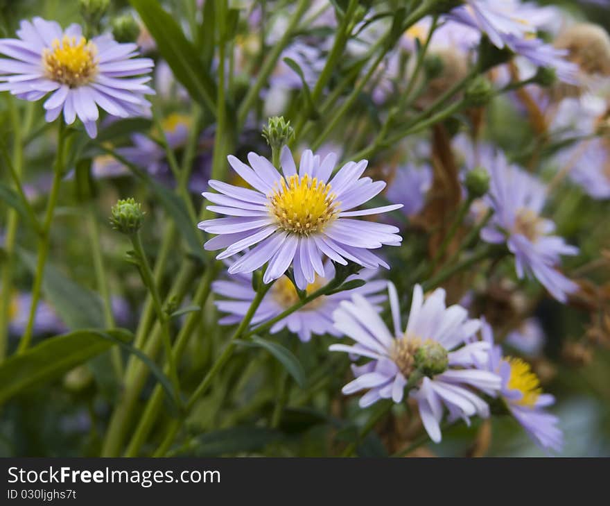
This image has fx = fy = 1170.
Along its longest axis, the daisy-like bloom at (297, 217) measures 3.3 cm.
The yellow disc floret at (303, 205) is approximately 1.2 cm in width.
The estimated depth of the daisy-like bloom at (297, 217) from the camera is 19.6 cm.
